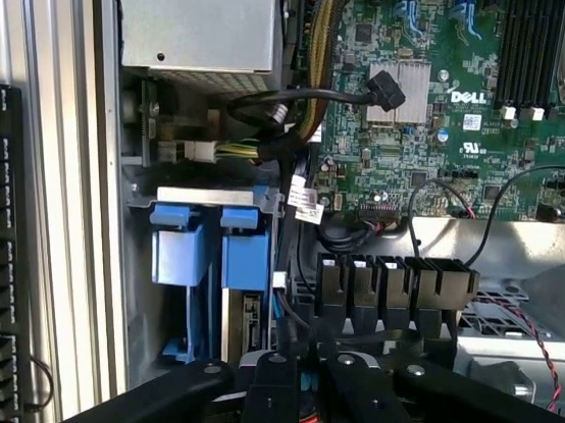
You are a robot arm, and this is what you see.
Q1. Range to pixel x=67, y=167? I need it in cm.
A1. Roughly 34.7 centimetres

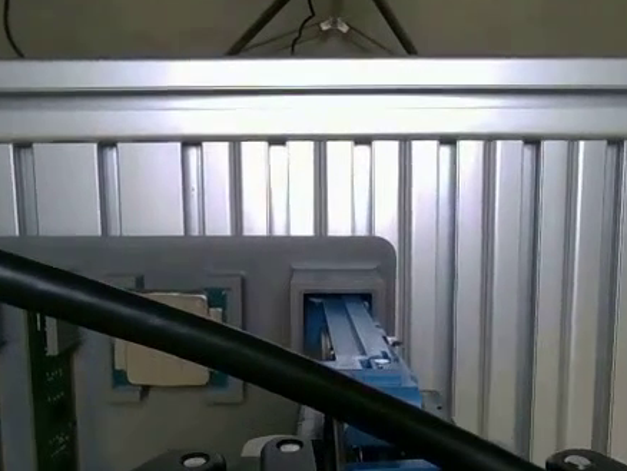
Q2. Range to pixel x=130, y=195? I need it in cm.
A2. Roughly 26.7 centimetres

